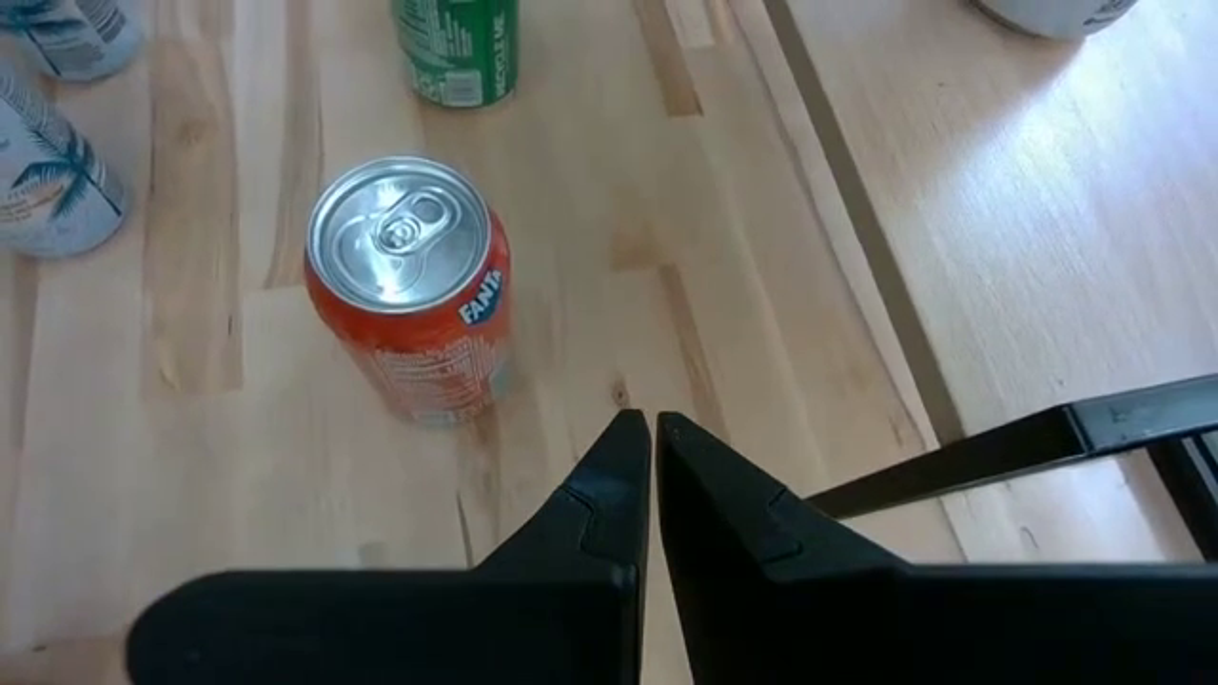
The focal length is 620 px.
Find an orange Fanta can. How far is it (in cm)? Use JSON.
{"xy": [412, 286], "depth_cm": 18.3}
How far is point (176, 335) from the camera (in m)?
0.286
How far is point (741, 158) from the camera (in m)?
0.367
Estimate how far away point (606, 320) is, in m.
0.317
